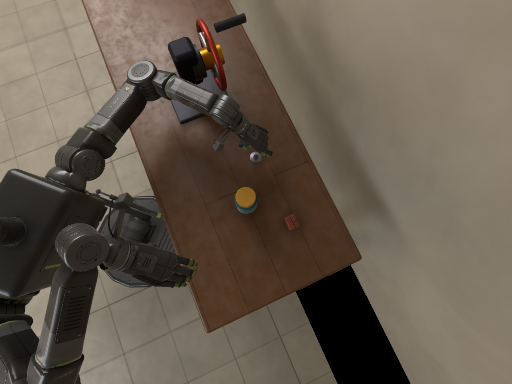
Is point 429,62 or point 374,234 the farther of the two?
point 374,234

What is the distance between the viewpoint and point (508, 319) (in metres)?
0.709

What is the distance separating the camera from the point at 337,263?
93.7 cm

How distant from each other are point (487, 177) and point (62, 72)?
258.6 cm

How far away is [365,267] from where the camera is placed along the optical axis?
1516mm

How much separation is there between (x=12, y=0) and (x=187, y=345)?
9.732 feet

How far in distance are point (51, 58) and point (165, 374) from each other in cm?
238.5

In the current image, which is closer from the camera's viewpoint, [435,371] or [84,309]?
[84,309]

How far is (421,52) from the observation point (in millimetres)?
629

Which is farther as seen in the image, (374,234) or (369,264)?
(369,264)

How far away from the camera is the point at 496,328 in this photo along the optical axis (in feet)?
2.503

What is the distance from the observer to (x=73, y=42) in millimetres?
2074

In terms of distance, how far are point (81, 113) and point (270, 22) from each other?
149.3 cm

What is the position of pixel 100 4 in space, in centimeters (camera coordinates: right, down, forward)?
(-67.6, -81.6, 116.1)

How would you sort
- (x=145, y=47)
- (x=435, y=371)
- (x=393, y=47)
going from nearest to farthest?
(x=393, y=47)
(x=145, y=47)
(x=435, y=371)

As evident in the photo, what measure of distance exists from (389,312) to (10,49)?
320.4 cm

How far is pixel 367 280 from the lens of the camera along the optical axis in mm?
1570

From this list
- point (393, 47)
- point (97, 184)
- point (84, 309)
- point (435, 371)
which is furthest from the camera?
point (97, 184)

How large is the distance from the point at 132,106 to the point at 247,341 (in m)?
1.466

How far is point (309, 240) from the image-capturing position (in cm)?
95.3

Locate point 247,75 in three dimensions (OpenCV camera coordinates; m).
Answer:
(-0.035, -0.478, 1.095)

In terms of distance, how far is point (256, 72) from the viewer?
1.098 metres

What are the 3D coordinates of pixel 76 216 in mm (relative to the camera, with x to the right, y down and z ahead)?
(-502, 68, 746)
